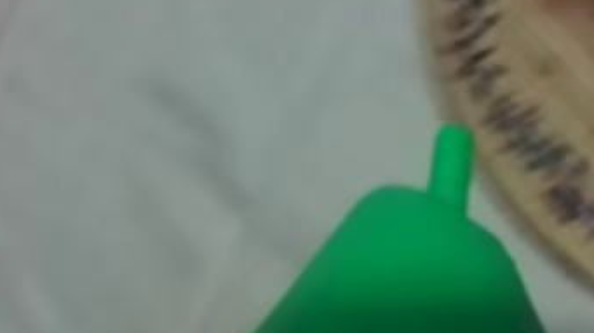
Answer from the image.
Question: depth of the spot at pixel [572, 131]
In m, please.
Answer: approximately 0.271 metres

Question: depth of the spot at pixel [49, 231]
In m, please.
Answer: approximately 0.397 metres

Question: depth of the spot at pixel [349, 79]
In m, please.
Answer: approximately 0.325 metres

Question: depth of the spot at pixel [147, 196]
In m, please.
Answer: approximately 0.367 metres

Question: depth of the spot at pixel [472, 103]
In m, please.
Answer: approximately 0.288 metres

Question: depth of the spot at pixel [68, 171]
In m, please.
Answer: approximately 0.395 metres

